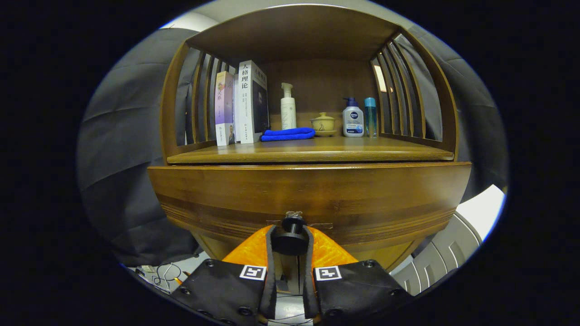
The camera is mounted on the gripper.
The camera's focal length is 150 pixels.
Distance from camera: which is greater, the surface at (x=346, y=260) or the surface at (x=391, y=155)? Answer in a sentence.
Of the surface at (x=346, y=260) and the surface at (x=391, y=155), the one with the larger depth is the surface at (x=391, y=155).

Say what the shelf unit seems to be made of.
The shelf unit seems to be made of brown wood.

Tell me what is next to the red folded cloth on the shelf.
The folded cloth on the shelf is blue rather than red, and a white pump bottle stands just behind it.

Next: the surface at (x=259, y=178) or the blue cloth at (x=288, y=134), which is closer to the camera? Answer in a sentence.
When the surface at (x=259, y=178) and the blue cloth at (x=288, y=134) are compared by distance to the camera, the closer is the surface at (x=259, y=178).

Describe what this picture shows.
A fisheye view shows a gripper with orange fingers in front of a wooden shelf unit holding books, bottles, a blue cloth and a small lidded pot.

Estimate the camera's range to the spot at (x=312, y=154). I need it in centimeters. Answer in a sentence.
From where the picture was taken, the spot at (x=312, y=154) is about 17.2 centimetres away.

The lidded cup at (x=323, y=123) — depth? I need it in centimeters. Answer in a sentence.
The range from the camera to the lidded cup at (x=323, y=123) is 40.3 centimetres.

